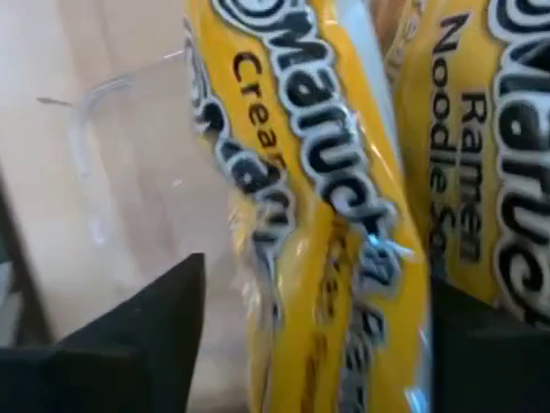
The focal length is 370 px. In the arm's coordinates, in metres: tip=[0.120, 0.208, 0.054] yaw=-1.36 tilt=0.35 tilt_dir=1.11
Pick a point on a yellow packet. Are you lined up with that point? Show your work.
Yellow packet: at (321, 207)
Spot straight below the gripper: (280, 270)
Error right in the picture ≈ 0.013 m
Error up in the picture ≈ 0.024 m
Picture right, in the arm's axes = (cos(yaw), sin(yaw)) = (cos(-1.36), sin(-1.36)) = (0.209, -0.978)
Picture up, in the arm's axes = (-sin(yaw), cos(yaw)) = (0.978, 0.209)
Move = error right × picture right + error up × picture up = 0.013 × (0.209, -0.978) + 0.024 × (0.978, 0.209) = (0.026, -0.008) m
Target = tip + move = (0.120, 0.208) + (0.026, -0.008) = (0.146, 0.200) m
Distance to move = √(0.026² + (-0.008)²) = 0.027 m
Lined up (within 0.02 m)? 0.027 ≥ 0.02, so no
